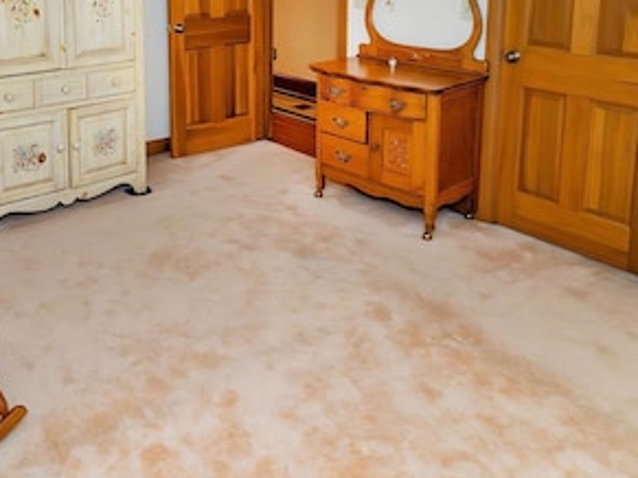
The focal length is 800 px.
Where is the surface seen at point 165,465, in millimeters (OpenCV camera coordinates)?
(-455, 661, 2384)

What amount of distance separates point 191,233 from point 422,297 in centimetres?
129

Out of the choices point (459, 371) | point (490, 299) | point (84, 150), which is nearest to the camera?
point (459, 371)

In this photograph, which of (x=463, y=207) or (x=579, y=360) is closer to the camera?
(x=579, y=360)

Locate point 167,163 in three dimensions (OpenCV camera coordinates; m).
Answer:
(-1.05, -0.52, 5.41)

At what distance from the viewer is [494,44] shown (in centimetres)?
423

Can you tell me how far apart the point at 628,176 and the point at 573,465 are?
1768 mm

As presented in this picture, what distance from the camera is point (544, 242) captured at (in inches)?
168

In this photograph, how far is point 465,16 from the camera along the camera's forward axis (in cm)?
435

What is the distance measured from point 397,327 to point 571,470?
950mm

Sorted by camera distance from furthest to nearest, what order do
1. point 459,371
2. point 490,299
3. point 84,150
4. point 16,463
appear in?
point 84,150 → point 490,299 → point 459,371 → point 16,463

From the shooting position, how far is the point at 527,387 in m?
2.92

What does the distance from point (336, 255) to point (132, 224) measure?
114 centimetres

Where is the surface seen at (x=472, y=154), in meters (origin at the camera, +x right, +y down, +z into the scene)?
(0.82, -0.47, 4.47)

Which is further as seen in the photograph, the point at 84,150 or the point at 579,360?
the point at 84,150

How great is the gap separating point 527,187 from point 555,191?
0.18m

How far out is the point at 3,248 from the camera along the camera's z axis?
3.90 m

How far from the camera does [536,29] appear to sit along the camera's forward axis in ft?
13.3

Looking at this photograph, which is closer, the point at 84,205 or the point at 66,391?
the point at 66,391

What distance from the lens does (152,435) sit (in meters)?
2.52

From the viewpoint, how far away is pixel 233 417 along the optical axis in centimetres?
264

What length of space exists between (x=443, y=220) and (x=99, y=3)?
2.27m

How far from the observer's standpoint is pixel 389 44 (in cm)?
481
